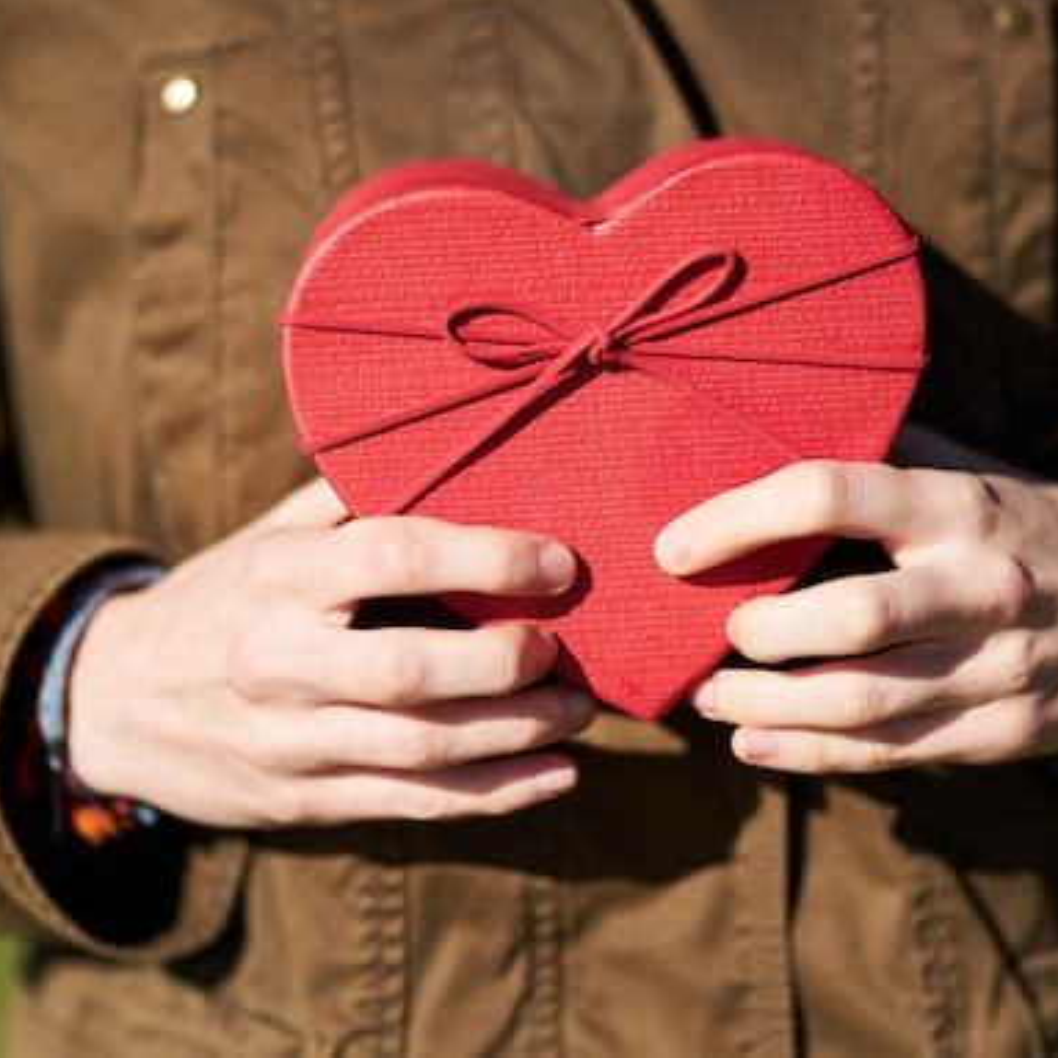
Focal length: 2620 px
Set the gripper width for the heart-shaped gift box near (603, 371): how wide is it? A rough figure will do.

170 mm wide.

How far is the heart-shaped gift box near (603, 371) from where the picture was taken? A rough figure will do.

702 mm from the camera.

